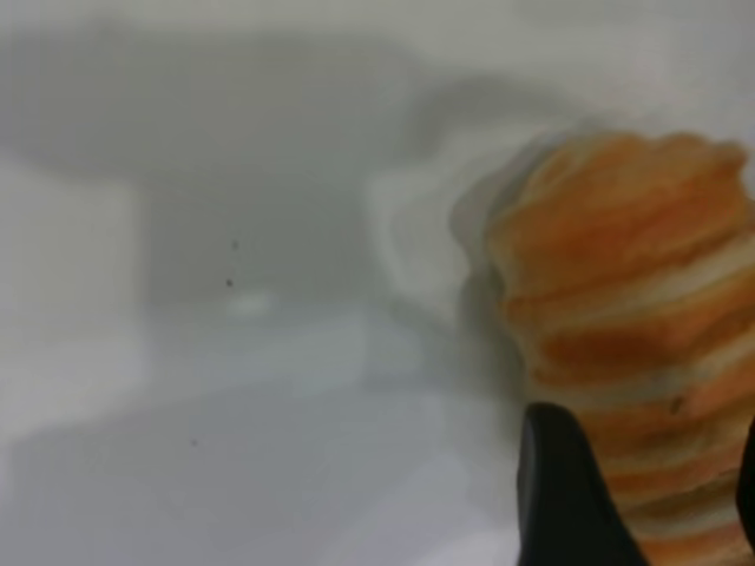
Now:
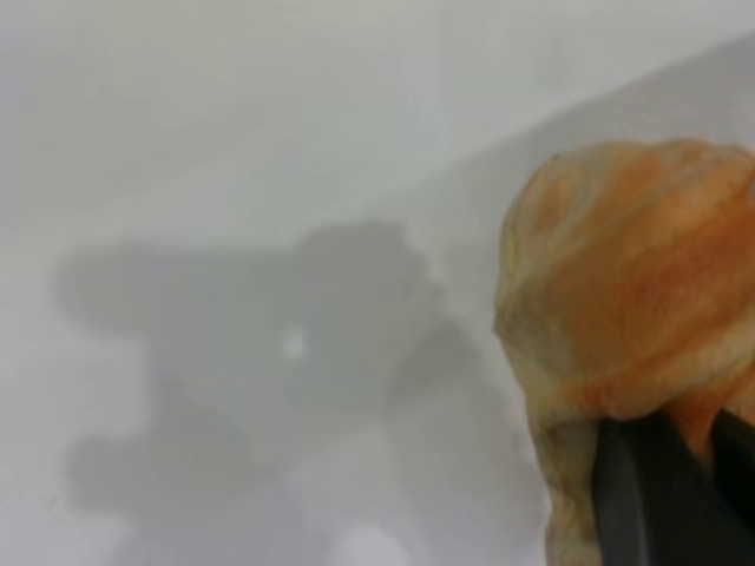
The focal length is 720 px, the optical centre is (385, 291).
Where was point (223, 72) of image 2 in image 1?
out of view
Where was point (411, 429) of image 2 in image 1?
hidden
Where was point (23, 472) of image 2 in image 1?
out of view
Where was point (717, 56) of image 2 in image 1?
out of view
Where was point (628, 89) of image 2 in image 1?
out of view
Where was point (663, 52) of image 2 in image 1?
out of view
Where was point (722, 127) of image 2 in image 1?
out of view
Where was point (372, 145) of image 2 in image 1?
out of view
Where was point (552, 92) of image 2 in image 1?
out of view
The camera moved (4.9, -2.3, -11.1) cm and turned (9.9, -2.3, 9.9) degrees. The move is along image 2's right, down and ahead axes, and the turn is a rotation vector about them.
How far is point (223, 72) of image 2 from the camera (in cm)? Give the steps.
Same point in image 1: out of view, so can't triangulate
Estimated depth ≈ 28.3 cm
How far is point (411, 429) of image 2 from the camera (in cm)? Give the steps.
Same point in image 1: hidden, so can't triangulate
Estimated depth ≈ 28.8 cm
